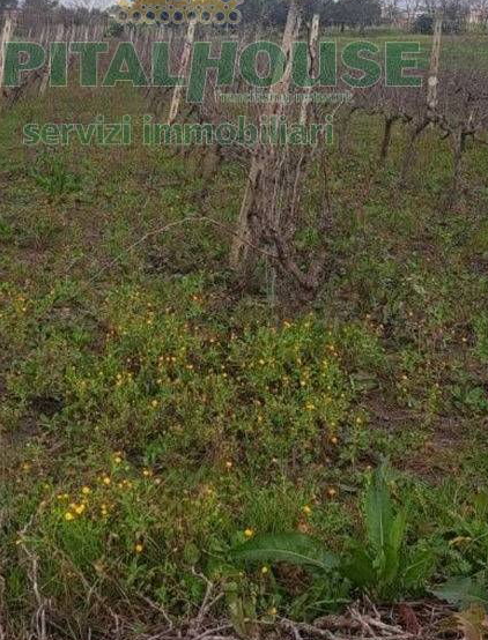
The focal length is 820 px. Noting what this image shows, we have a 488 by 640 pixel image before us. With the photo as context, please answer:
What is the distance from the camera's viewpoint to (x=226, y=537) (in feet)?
8.97

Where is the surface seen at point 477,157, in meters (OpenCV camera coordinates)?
(2.72, -1.92, 9.71)

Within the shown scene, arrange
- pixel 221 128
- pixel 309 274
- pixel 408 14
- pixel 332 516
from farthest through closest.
pixel 408 14
pixel 221 128
pixel 309 274
pixel 332 516

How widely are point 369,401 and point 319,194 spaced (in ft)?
12.0

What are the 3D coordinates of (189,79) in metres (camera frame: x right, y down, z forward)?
(-0.79, -3.50, 11.60)

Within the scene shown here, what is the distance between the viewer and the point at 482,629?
2.30 m

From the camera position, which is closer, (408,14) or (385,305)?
(385,305)

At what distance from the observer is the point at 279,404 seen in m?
3.89

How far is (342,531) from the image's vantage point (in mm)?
2899

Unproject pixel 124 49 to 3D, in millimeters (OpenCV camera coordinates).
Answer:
(-2656, -6027, 17572)

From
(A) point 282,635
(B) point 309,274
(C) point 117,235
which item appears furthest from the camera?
(C) point 117,235

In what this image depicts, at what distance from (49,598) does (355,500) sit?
1.31 meters

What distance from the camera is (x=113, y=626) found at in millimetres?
2396

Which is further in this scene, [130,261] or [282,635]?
[130,261]

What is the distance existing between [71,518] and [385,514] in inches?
37.7

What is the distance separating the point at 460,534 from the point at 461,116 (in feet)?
21.7

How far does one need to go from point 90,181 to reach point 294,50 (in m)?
3.30

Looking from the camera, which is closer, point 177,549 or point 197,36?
point 177,549

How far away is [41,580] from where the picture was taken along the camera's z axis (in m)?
2.47

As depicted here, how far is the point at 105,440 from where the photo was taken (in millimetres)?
3563

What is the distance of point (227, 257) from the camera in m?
5.92

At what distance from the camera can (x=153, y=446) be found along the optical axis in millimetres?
3523

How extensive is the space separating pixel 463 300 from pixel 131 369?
7.54ft
